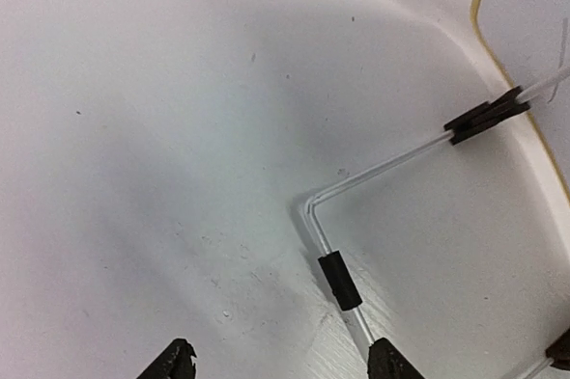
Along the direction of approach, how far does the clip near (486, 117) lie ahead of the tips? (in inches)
4.4in.
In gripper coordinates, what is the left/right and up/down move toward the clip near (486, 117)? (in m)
Right by 0.123m, up by 0.052m.
